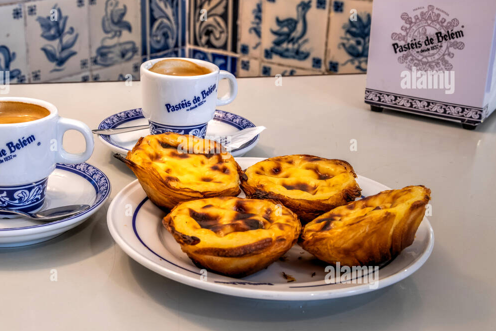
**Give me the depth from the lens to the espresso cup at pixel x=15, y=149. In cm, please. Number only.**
56.9

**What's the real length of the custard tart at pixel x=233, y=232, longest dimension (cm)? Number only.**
7.2

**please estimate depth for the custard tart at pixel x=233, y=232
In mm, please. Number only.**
519

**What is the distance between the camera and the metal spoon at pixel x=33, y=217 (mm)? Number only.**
572

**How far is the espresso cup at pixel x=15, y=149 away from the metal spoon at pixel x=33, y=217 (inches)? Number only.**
1.6

